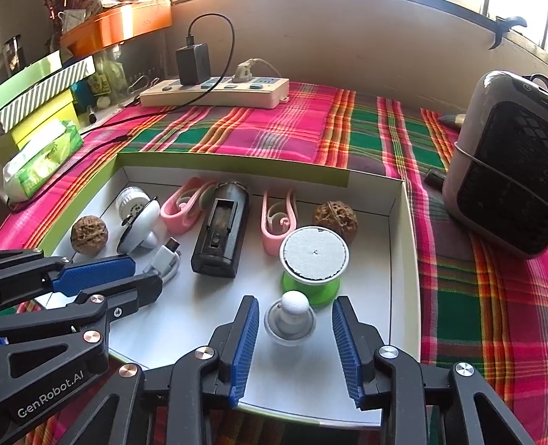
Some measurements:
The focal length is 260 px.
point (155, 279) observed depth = 13.4 centimetres.
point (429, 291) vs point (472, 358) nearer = Point (472, 358).
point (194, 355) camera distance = 7.4 centimetres.
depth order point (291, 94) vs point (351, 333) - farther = Point (291, 94).
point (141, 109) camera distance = 38.2 centimetres.
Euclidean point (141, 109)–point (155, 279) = 37.7 centimetres.
